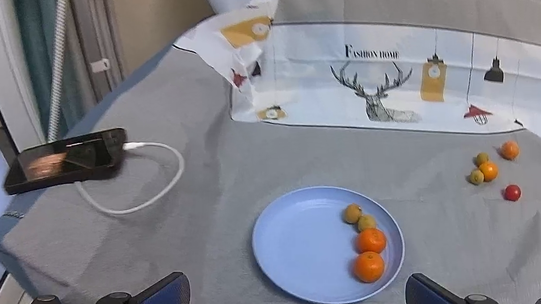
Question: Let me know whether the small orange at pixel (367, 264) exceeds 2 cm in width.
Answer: Yes.

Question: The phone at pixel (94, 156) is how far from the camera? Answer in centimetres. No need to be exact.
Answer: 30 cm.

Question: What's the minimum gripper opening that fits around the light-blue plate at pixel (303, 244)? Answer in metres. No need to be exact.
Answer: 0.19 m.

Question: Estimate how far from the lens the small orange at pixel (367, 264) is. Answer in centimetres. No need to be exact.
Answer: 38 cm.

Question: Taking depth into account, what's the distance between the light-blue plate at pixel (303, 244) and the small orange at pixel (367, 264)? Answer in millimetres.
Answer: 92 mm.

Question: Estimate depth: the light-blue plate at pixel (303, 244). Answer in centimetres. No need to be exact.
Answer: 43 cm.

